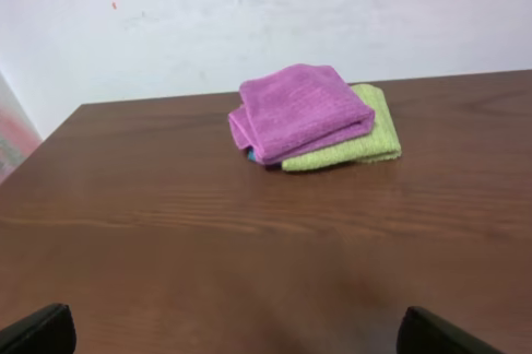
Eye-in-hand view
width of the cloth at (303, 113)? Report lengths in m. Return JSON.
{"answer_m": 0.157}
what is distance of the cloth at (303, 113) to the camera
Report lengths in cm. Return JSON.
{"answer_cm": 43.5}
